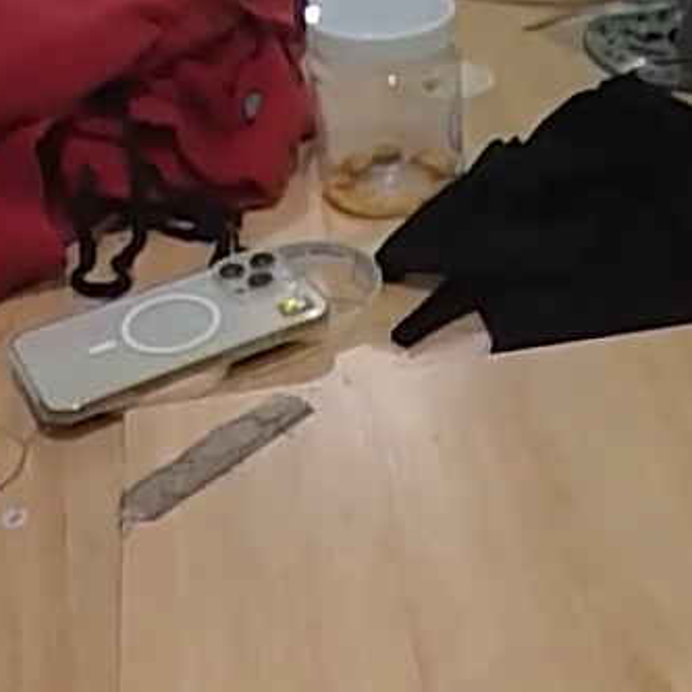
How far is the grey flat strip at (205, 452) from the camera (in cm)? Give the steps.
Edges: (120, 522), (301, 397)
Actual span ≈ 9.9 cm
Span in the image = √((301 − 120)² + (522 − 397)²) = 220 px
Focal length ≈ 1240 px
Distance = focal length × actual span ÷ span in the image = 1240 × 9.9 ÷ 220 = 55.8 cm
